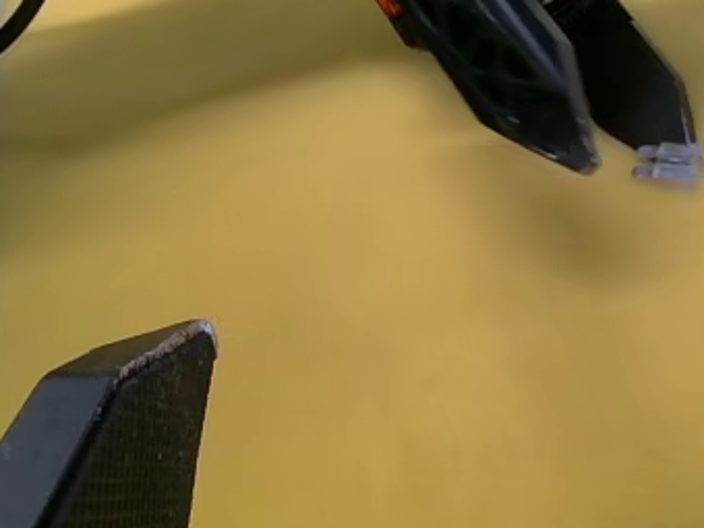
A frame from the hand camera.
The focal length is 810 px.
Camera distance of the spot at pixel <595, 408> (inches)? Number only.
7.6
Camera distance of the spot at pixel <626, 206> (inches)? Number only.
9.1
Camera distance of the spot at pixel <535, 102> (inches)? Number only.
7.8
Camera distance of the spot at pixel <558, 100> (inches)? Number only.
7.6
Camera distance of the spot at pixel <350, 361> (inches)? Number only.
8.3
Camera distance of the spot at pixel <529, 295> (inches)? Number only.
8.5
